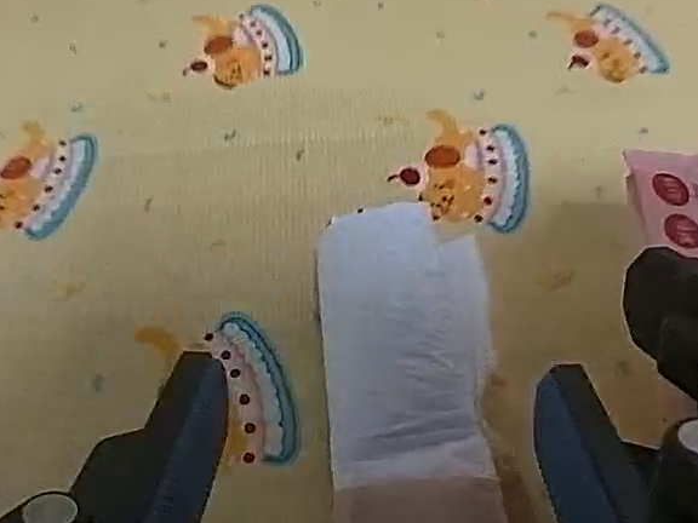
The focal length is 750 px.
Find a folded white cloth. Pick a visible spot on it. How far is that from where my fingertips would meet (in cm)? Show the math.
Where the fingertips would meet: pixel (373, 373), depth ≈ 13.1 cm
Folded white cloth: pixel (410, 423), depth ≈ 13.9 cm
Forward = object depth − fingertip depth = 13.9 − 13.1 = 0.8 cm
Right of the fingertips ≈ 0.7 cm
Down from the fingertips ≈ 1.2 cm
Total distance = √(forward² + right² + down²) = √(0.8² + 0.7² + 1.2²) = 1.6 cm
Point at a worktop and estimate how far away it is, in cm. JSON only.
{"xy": [124, 85], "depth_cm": 21.4}
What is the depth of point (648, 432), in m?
0.15
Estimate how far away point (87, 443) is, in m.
0.14
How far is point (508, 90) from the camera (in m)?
0.22
